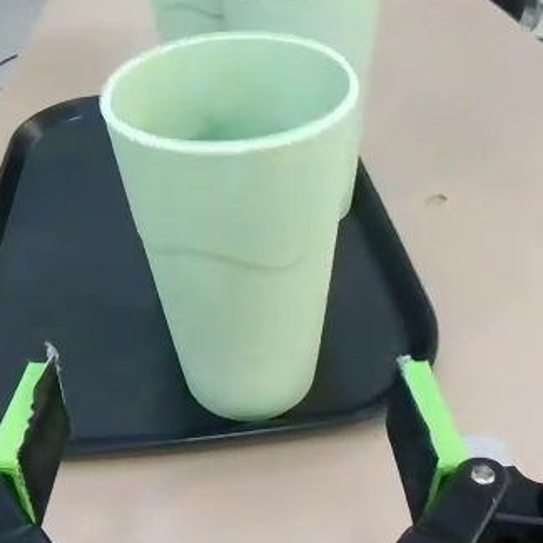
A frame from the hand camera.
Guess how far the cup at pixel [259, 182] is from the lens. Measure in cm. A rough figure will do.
Roughly 18 cm.
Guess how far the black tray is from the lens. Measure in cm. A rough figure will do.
Roughly 36 cm.
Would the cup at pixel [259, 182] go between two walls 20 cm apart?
Yes.
